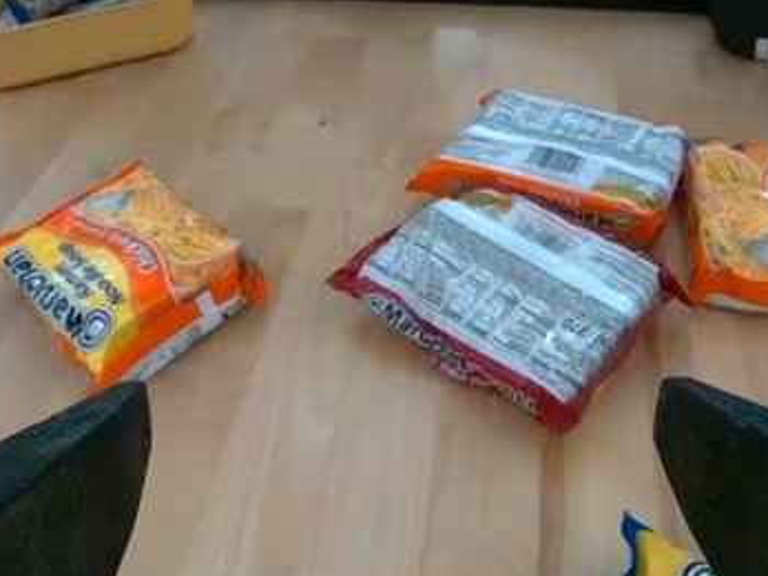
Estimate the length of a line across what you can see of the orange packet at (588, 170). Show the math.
Physical span ~ 11.9 cm
Edge pixels: (459, 137), (671, 192)
Span in pixels = sqrt((671 - 459)**2 + (192 - 137)**2) = 219 px
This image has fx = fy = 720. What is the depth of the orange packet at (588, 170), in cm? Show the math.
Distance = focal length * physical span / span in pixels = 720 * 11.9 / 219 = 39.1 cm
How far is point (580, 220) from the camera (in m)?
0.38
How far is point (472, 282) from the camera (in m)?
0.34
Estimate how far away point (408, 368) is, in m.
0.35
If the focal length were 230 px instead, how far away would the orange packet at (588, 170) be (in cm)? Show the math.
Distance = focal length * physical span / span in pixels = 230 * 11.9 / 219 = 12.5 cm
